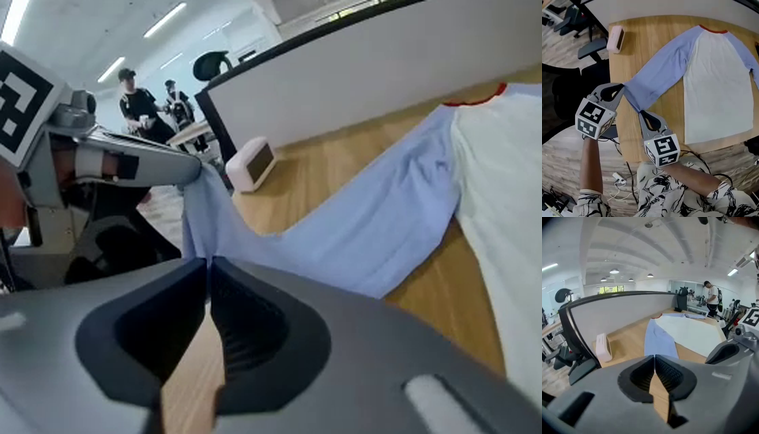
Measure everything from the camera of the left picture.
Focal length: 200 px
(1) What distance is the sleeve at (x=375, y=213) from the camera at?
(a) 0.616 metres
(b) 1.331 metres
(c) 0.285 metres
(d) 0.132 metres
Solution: (c)
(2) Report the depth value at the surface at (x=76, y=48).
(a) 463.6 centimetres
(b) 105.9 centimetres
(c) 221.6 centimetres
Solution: (c)
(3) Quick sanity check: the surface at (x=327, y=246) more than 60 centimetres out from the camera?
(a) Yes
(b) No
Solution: (b)
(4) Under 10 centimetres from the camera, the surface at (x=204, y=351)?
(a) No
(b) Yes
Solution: (a)
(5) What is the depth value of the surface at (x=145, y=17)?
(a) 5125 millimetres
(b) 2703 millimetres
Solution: (b)
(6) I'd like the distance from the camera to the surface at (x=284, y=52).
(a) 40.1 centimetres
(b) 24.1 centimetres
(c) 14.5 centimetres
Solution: (a)
